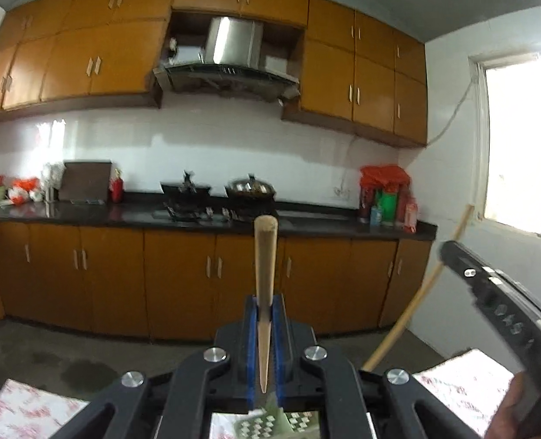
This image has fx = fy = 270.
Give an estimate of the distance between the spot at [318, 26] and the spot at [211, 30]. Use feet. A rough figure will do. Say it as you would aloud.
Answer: two feet
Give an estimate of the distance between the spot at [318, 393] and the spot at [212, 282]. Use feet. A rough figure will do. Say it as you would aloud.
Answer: four feet
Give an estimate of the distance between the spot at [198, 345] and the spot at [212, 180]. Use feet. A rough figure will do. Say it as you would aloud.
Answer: four feet
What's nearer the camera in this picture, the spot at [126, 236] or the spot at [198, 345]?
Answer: the spot at [126, 236]
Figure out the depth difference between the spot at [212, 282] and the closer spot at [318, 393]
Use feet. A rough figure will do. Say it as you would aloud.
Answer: four feet
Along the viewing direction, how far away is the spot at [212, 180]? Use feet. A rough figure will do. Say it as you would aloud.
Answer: six feet
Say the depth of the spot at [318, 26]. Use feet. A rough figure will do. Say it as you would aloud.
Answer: five feet
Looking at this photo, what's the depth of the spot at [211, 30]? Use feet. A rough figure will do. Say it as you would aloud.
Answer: four feet
